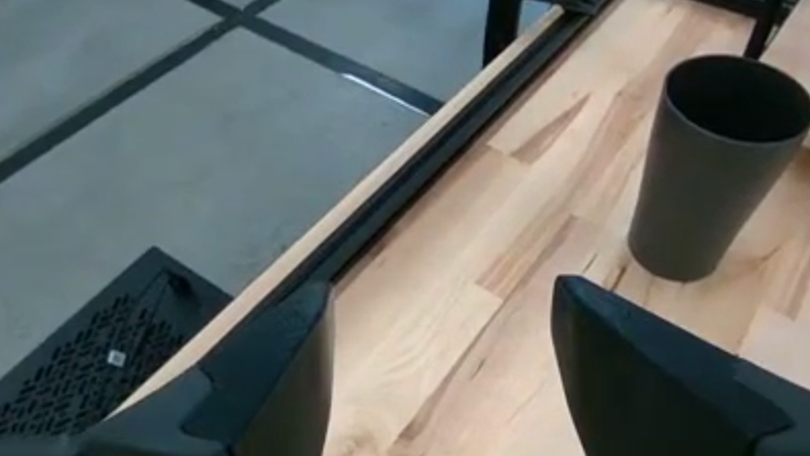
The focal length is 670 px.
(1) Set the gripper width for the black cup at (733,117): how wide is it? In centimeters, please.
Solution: 6.5
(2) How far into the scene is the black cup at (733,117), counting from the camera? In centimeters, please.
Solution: 40.2
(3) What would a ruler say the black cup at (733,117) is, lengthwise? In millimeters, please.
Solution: 143
